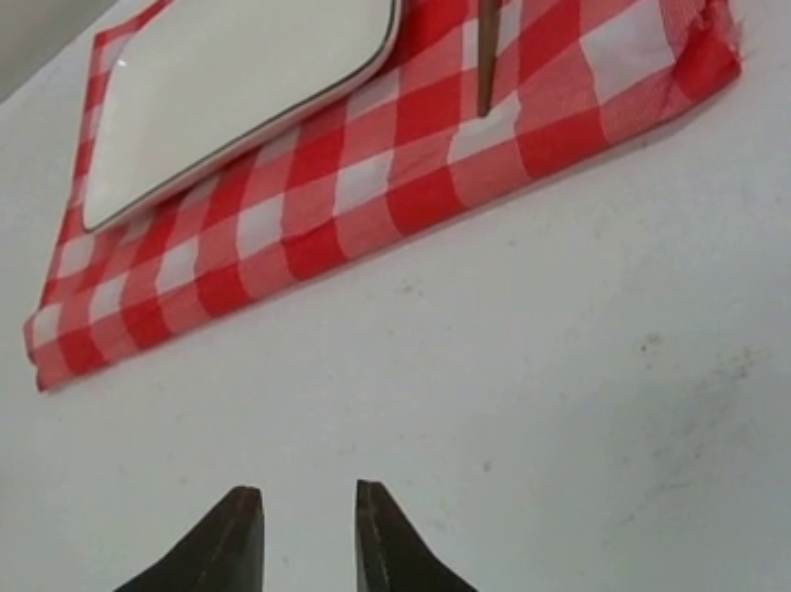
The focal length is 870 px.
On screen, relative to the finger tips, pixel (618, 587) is lower.
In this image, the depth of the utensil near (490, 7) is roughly 37.3 cm.
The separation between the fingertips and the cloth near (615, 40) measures 23.7 cm.
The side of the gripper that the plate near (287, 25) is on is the left.
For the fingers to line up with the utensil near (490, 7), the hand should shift 7.2 cm right.
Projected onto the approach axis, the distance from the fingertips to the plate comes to 37.0 cm.
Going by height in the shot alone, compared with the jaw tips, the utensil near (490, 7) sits higher.
